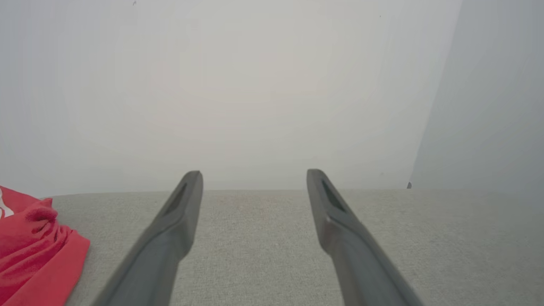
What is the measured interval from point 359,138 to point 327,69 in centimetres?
20.8

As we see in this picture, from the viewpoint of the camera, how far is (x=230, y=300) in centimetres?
26.6

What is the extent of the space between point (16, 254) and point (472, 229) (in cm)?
54.5

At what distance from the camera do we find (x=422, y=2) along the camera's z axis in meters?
0.561

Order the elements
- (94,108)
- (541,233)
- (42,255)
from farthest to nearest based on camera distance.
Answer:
1. (94,108)
2. (541,233)
3. (42,255)

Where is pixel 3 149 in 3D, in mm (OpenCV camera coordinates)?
(-565, -5, 497)

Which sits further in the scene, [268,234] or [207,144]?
[207,144]

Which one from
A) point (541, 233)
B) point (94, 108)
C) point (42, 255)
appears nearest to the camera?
point (42, 255)

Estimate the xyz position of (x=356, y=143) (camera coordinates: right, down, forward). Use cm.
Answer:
(21.8, -2.5, 68.7)

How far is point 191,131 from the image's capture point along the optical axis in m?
0.584

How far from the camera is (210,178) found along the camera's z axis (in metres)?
0.640

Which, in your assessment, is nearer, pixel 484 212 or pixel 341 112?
pixel 484 212

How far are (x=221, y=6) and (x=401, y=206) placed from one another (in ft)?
1.591

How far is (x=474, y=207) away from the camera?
1.329 feet

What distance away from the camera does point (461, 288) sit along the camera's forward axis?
28.3 centimetres

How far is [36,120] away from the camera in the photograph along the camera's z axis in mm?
493

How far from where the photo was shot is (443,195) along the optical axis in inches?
17.23

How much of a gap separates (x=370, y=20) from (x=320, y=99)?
20.1 cm

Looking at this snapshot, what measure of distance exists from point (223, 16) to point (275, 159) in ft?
1.134

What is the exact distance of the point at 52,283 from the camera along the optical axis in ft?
0.795

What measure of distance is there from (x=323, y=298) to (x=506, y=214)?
0.324m

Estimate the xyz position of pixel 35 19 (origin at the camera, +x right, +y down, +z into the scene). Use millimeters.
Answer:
(-433, -244, 419)
